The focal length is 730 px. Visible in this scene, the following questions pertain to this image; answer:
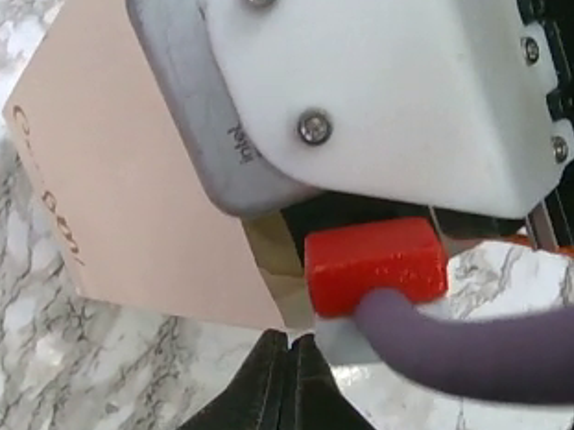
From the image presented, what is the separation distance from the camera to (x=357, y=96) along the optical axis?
0.325ft

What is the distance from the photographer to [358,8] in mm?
97

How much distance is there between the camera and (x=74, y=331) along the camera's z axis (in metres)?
0.409

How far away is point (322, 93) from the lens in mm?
100

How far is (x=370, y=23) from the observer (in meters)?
0.097

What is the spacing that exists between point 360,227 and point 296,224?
1.2 centimetres

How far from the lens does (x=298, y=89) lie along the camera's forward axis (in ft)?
0.328

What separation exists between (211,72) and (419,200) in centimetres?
3.4

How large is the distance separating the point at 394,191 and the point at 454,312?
1.355 ft

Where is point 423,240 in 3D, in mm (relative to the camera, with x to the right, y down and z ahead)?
(18, 3, 96)

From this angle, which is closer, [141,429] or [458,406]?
[141,429]

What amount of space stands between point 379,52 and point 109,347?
0.348 meters

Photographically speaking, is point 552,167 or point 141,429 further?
point 141,429

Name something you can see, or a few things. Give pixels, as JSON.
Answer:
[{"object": "bag", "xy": [124, 170]}]

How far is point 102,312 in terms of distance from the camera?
41.7 centimetres

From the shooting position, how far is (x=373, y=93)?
0.324ft

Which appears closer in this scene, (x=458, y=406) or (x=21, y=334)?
(x=21, y=334)

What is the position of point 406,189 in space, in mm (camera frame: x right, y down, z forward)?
(17, -4, 100)
